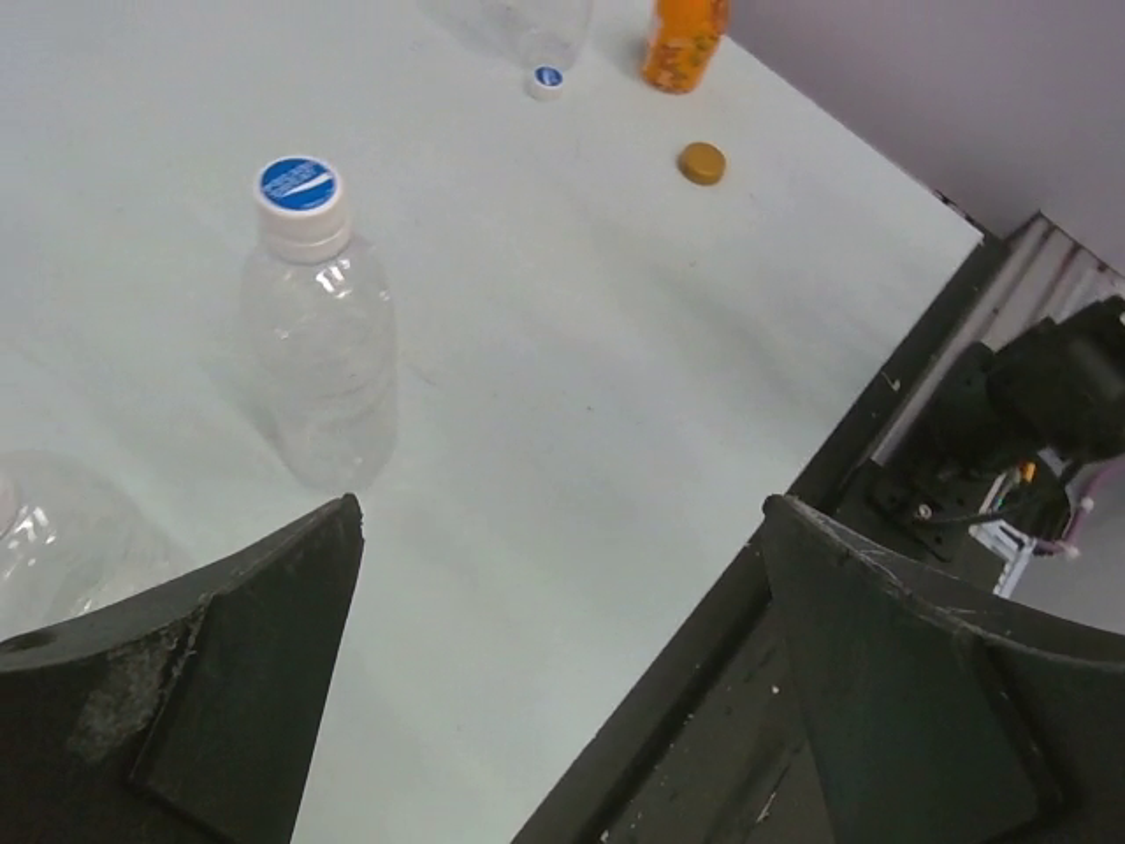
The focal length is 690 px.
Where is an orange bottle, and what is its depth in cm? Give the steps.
Pixel: (689, 27)
Endpoints: (650, 36), (716, 50)
Apparent size = sqrt((716 - 650)**2 + (50 - 36)**2) = 67 px
True size ~ 5.8 cm
Distance from the camera = focal length * true size / apparent size = 690 * 5.8 / 67 = 59.7 cm
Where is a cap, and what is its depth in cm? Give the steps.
Pixel: (299, 192)
Endpoints: (296, 157), (310, 262)
Apparent size = sqrt((310 - 296)**2 + (262 - 157)**2) = 106 px
True size ~ 3.5 cm
Distance from the camera = focal length * true size / apparent size = 690 * 3.5 / 106 = 22.8 cm
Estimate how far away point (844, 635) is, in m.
0.105
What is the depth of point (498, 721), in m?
0.371
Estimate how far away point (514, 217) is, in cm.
52.3
